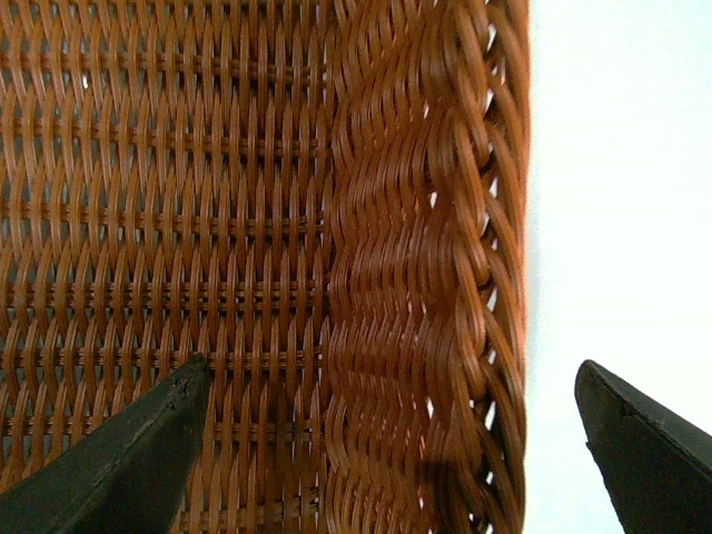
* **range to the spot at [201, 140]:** 5.3 in
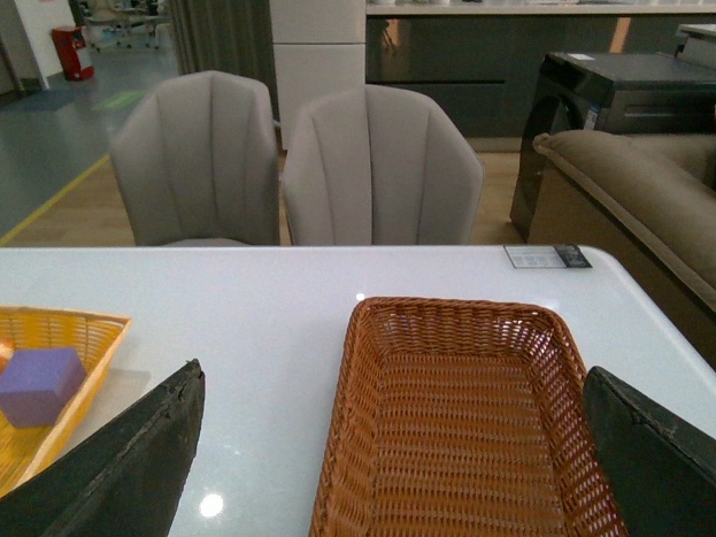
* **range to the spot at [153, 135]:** 46.7 in
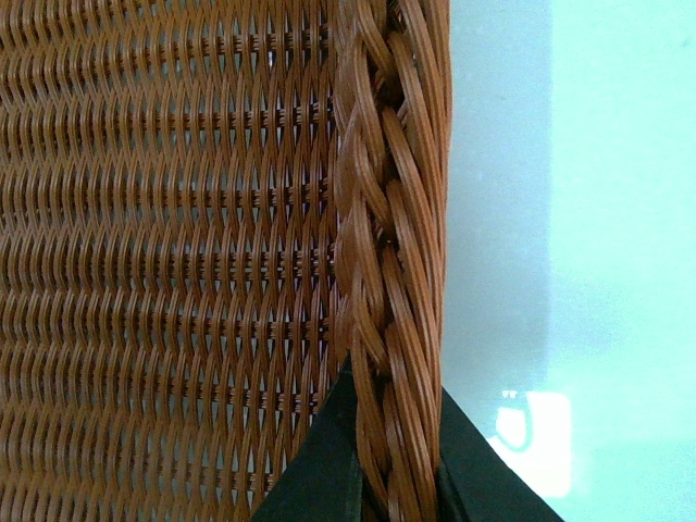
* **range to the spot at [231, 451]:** 5.4 in
